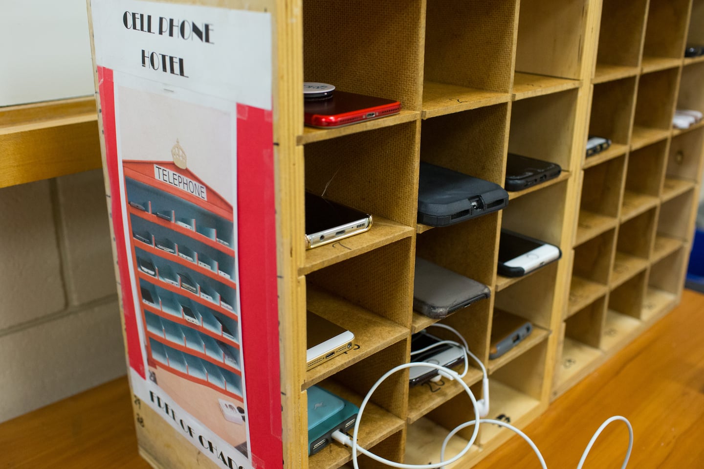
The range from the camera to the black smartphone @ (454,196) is 1023 mm.
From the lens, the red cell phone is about 907 mm away.
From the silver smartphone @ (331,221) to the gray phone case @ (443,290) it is 189 mm.
